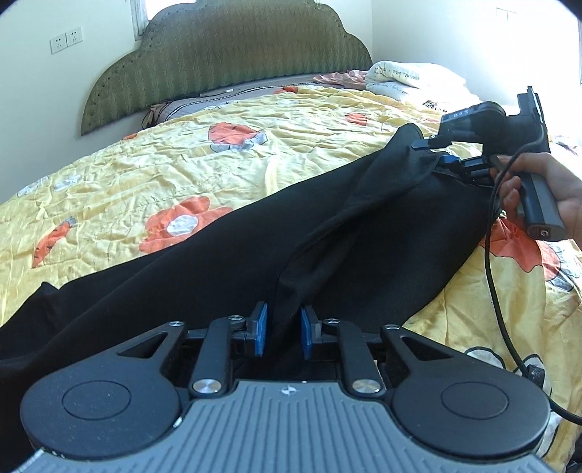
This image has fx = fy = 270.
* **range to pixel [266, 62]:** 1348mm
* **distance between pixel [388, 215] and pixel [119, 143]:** 658mm
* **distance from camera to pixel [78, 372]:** 54mm
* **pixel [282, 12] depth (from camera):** 1189mm
